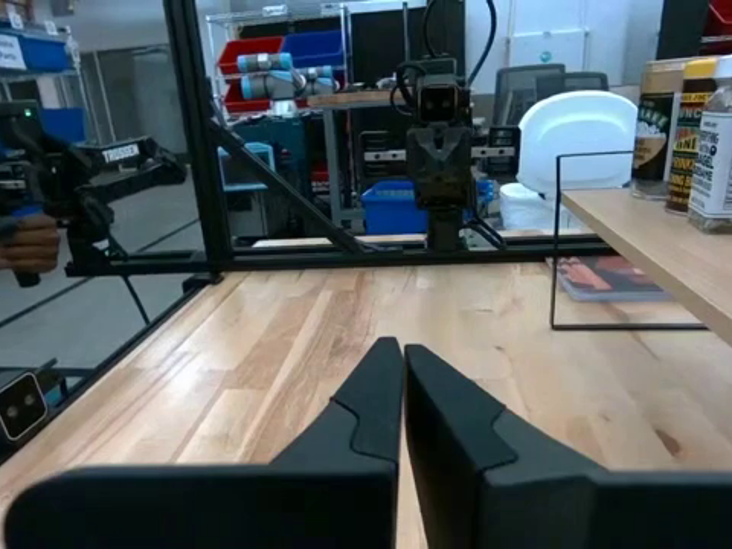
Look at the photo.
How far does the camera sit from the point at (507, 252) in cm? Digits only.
75.0
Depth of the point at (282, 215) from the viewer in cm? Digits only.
296.3
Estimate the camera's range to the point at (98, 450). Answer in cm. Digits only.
38.5
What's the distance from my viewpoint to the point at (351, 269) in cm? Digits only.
76.9
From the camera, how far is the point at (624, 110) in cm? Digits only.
167.7
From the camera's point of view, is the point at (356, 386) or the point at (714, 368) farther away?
point at (714, 368)
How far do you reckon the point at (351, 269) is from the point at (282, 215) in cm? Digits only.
227.2
